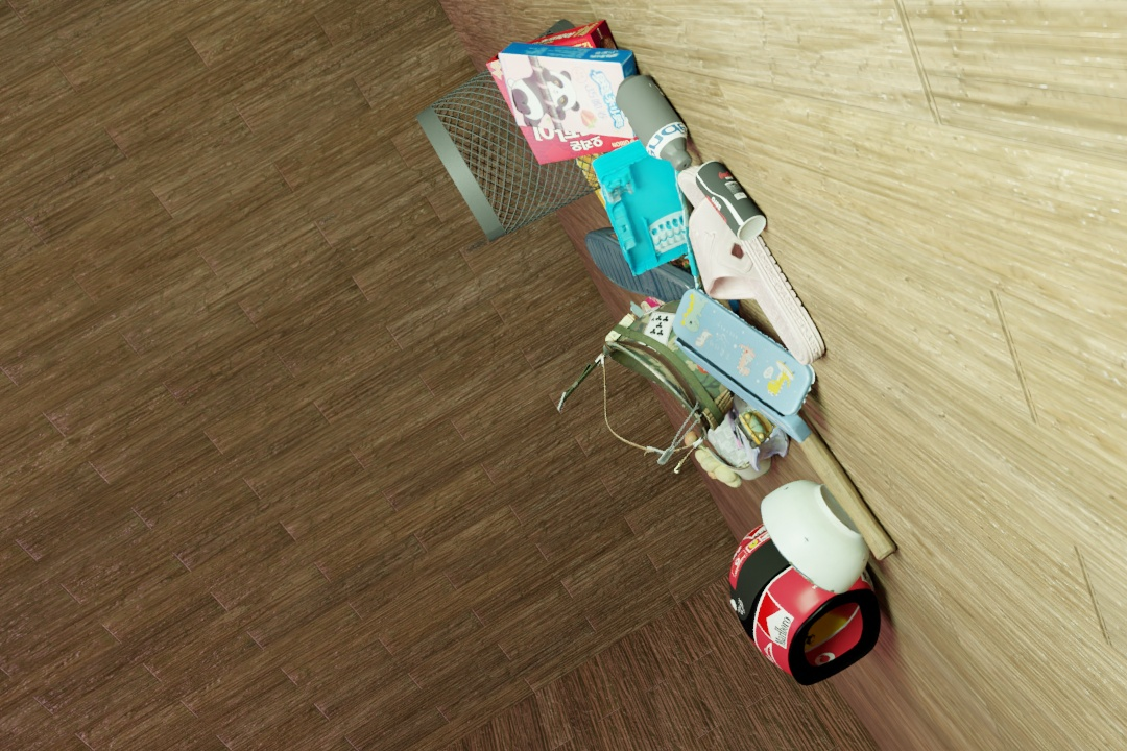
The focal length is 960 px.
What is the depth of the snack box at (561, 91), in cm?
109.2
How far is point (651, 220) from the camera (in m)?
1.060
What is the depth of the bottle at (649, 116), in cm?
96.3
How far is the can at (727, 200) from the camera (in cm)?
88.9
